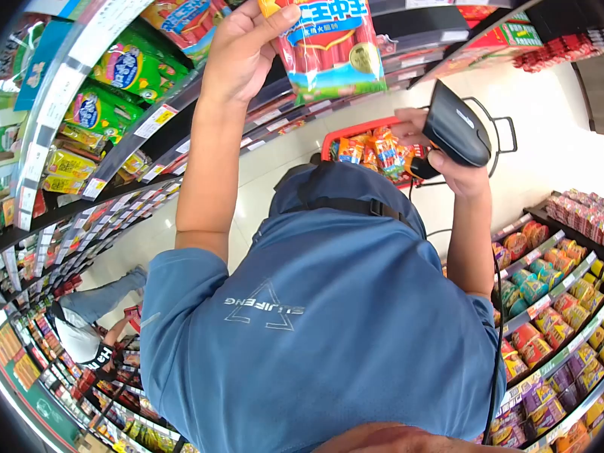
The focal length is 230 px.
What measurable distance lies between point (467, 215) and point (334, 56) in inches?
10.61

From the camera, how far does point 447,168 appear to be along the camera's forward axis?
0.684ft

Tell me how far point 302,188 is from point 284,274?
20.2 cm

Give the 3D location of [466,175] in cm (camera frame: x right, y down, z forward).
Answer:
(18.0, -5.5, 20.4)

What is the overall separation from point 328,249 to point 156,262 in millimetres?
215

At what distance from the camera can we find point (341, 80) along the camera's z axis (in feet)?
0.621

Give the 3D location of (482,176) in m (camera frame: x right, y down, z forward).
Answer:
(0.210, -0.057, 0.206)

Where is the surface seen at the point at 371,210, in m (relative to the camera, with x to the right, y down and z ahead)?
(0.099, -0.022, 0.320)

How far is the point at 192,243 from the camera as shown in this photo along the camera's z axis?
303 mm

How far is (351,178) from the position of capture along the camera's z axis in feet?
1.262

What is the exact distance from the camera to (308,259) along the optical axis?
24.2cm

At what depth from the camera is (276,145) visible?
1.204 meters

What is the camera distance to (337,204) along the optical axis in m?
0.338

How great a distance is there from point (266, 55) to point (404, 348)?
32.3 cm

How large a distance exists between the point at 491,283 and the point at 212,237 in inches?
18.51

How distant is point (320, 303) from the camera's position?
0.202m

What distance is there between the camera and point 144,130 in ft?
1.133
